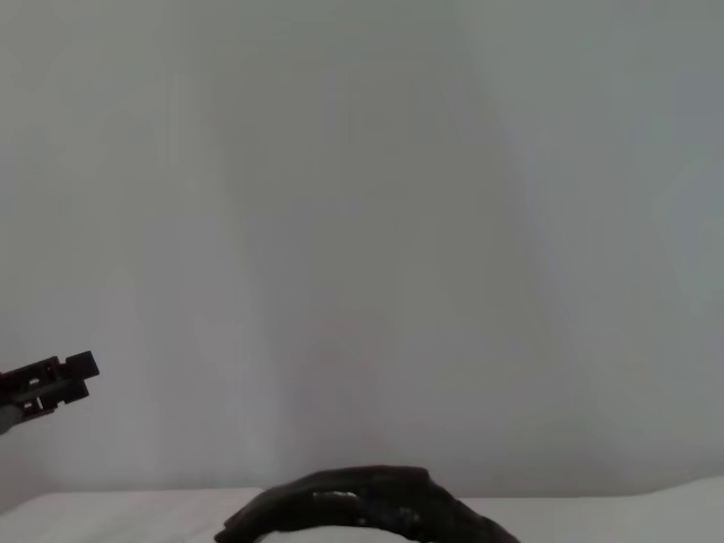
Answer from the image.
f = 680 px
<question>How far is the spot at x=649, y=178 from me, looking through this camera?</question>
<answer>17.9 inches</answer>
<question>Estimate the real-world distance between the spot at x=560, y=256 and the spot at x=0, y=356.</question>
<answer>25.1 inches</answer>
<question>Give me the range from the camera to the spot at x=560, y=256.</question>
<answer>19.8 inches</answer>
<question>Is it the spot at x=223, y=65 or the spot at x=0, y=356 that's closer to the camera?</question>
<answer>The spot at x=223, y=65</answer>
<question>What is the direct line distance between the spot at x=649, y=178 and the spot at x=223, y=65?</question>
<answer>13.9 inches</answer>
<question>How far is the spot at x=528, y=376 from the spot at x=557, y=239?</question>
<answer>4.4 inches</answer>
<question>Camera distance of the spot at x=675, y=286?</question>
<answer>18.6 inches</answer>
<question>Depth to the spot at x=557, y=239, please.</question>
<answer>19.6 inches</answer>
